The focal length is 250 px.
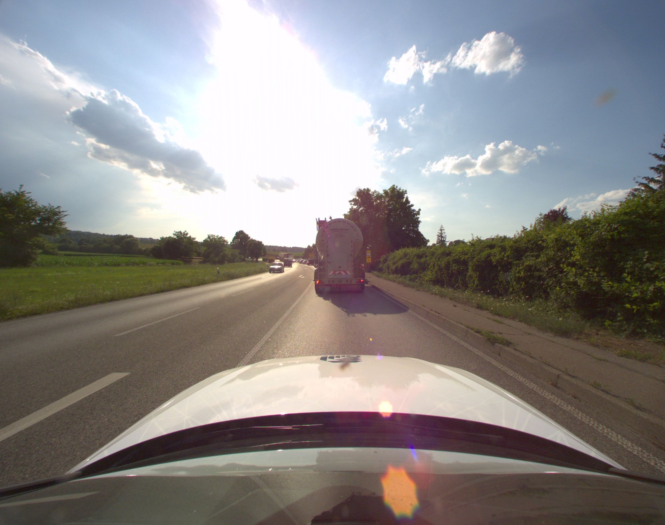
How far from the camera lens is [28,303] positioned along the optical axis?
7683 millimetres

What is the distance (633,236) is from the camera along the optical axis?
4.64 m

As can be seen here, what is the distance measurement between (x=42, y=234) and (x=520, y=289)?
47.2m

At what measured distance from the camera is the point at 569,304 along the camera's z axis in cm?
549

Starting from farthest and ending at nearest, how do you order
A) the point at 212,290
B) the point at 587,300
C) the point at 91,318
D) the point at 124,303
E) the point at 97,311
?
1. the point at 212,290
2. the point at 124,303
3. the point at 97,311
4. the point at 91,318
5. the point at 587,300

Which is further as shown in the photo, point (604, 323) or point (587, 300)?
point (587, 300)

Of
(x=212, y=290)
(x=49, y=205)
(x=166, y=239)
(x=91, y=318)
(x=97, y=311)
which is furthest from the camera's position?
(x=166, y=239)

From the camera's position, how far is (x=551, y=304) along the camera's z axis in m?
6.02

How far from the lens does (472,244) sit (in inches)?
452

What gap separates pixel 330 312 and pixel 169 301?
6.90 m

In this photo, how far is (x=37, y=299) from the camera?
8.38 metres

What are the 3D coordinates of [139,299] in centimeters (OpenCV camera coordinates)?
(-828, 158, 1045)

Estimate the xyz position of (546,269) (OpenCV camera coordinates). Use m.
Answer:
(5.24, 0.21, 6.22)

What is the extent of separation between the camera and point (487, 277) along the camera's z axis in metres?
8.83

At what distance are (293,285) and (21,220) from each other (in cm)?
3469

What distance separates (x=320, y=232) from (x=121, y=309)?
27.1 feet

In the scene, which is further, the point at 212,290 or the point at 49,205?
the point at 49,205

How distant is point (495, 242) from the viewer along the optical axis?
32.0 ft

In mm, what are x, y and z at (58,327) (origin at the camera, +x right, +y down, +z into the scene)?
(-6590, 1561, 5875)

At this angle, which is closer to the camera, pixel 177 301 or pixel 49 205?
pixel 177 301

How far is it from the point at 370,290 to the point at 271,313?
6.51 meters

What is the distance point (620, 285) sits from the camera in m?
4.52

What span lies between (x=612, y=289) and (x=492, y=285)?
13.5 ft
